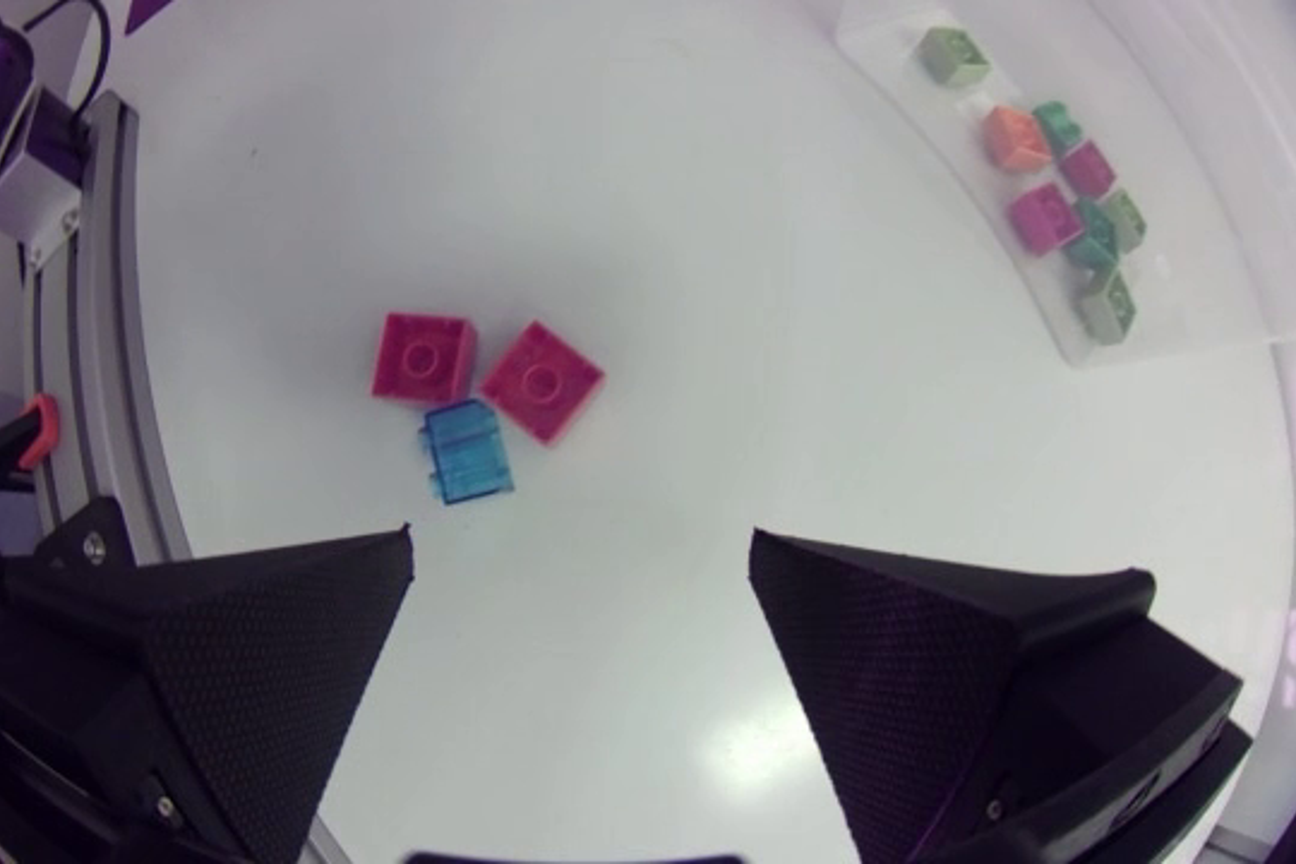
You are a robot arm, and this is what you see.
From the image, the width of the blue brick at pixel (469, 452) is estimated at 2.5 centimeters.
